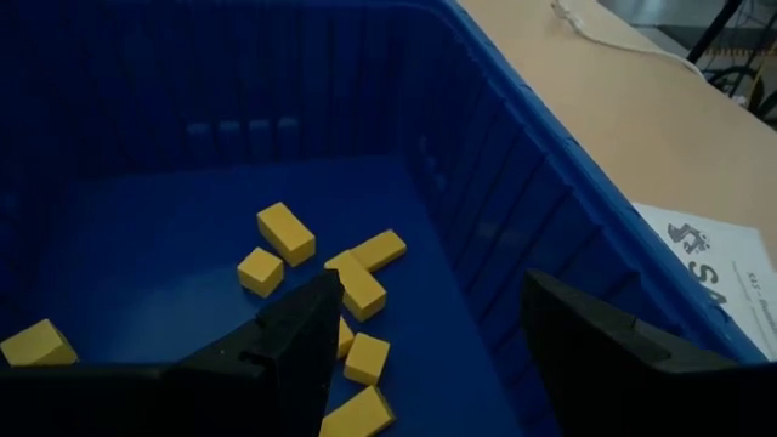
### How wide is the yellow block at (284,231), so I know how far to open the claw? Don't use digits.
Four centimetres.

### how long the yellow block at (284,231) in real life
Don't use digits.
Seven centimetres.

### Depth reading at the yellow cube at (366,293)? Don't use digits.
Thirty-six centimetres.

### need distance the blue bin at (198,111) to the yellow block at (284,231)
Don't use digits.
Sixteen centimetres.

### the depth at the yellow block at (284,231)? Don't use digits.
Forty centimetres.

